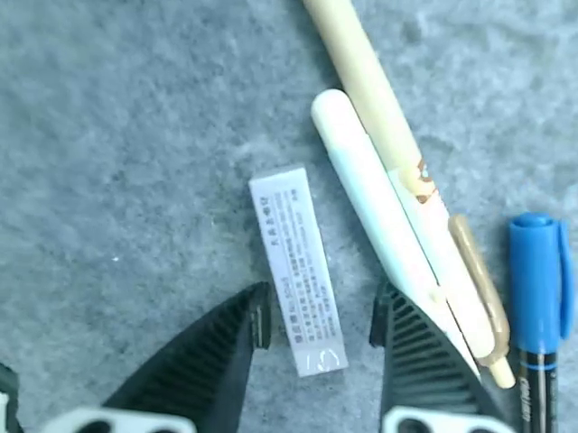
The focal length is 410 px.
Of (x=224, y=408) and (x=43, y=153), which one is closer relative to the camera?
(x=224, y=408)

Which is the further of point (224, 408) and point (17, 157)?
point (17, 157)

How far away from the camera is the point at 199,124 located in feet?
0.395

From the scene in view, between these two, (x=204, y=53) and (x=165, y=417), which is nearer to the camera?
(x=165, y=417)

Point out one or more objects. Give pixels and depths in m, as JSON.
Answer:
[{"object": "small white eraser", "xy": [297, 271], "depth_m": 0.124}, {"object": "cream pen", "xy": [379, 118], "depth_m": 0.111}, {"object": "blue marker", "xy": [539, 289], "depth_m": 0.116}, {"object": "white pen", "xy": [370, 207], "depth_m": 0.115}]

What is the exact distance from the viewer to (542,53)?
0.362ft

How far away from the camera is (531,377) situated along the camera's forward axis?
12.4 centimetres

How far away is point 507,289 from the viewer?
0.126 metres

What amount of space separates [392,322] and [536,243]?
0.154ft

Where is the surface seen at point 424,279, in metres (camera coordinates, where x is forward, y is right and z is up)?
(0.117, 0.036, -0.018)

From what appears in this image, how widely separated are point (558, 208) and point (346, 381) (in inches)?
3.32

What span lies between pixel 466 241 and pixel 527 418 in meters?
0.063

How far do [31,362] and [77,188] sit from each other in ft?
0.216

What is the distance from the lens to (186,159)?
4.84 inches

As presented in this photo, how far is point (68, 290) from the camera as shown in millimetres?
135

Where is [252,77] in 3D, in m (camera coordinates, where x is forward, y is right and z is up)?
(0.117, -0.013, 0.040)

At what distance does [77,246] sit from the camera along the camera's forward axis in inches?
5.18

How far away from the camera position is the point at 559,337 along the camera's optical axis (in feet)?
0.396
